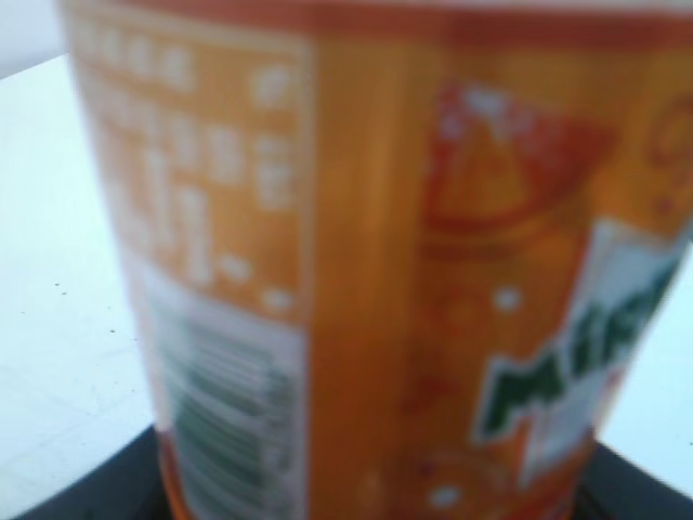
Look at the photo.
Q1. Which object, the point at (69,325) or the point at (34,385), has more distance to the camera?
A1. the point at (69,325)

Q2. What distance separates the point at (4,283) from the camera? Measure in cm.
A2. 25.4 cm

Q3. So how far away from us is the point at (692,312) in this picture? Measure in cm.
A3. 27.7 cm

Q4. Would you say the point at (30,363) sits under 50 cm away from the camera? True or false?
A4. true

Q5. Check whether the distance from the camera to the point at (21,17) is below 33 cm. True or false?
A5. false

